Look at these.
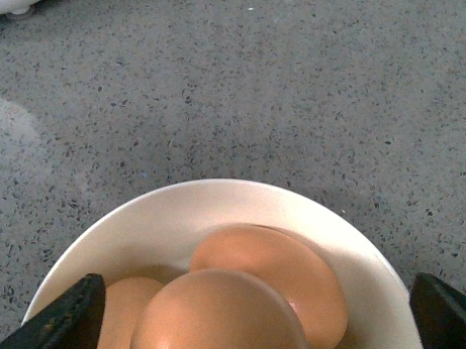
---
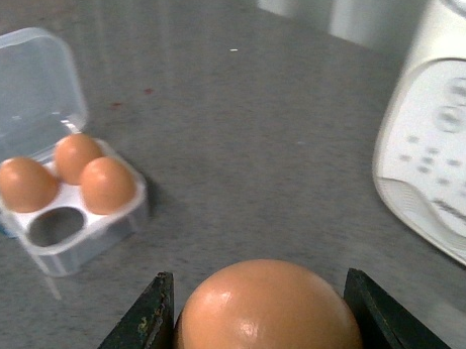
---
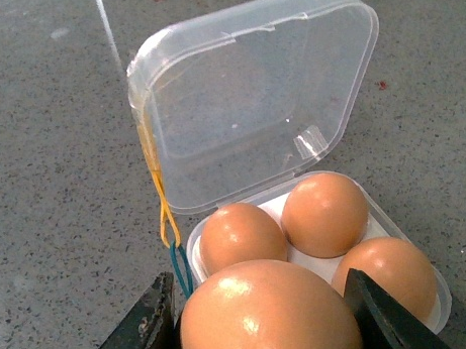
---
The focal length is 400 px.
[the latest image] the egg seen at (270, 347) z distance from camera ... 7.3 centimetres
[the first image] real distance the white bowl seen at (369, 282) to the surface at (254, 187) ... 4.7 centimetres
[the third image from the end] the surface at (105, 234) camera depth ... 12.6 centimetres
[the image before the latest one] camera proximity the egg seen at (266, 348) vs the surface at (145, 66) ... The egg seen at (266, 348)
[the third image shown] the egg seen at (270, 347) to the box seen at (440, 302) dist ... 14.1 centimetres
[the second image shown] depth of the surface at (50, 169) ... 31.7 centimetres
